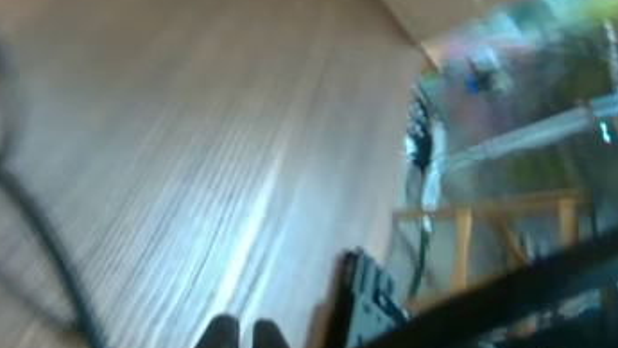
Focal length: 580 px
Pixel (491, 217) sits 2055 millimetres from the camera.
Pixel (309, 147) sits 565 millimetres from the camera.
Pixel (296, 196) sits 530 millimetres from the camera.
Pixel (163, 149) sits 422 millimetres from the camera.
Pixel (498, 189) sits 2465 millimetres from the camera.
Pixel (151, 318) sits 377 millimetres from the camera.
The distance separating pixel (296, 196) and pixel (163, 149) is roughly 149 millimetres.
